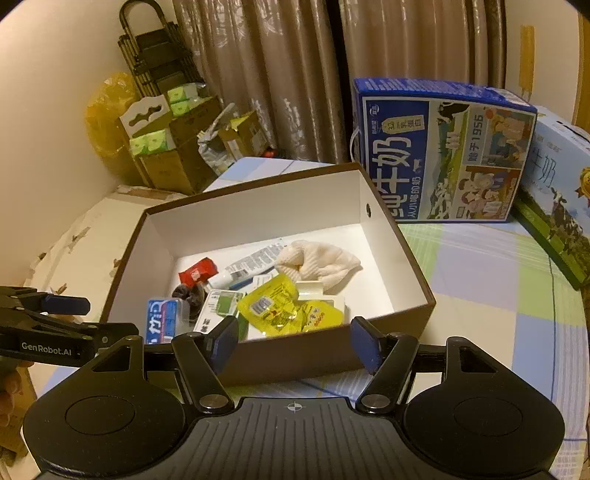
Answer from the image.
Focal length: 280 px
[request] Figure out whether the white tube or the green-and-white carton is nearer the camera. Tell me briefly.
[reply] The green-and-white carton, by the look of it.
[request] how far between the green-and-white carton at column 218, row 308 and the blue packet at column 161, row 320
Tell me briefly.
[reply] Close to 77mm.
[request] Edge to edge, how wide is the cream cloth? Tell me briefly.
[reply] About 52mm, judging by the image.
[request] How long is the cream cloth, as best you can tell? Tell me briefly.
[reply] About 95mm.
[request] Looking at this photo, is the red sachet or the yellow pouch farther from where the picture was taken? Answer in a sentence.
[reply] The more distant is the red sachet.
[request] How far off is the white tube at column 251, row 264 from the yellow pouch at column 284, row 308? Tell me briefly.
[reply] Straight line: 123mm.
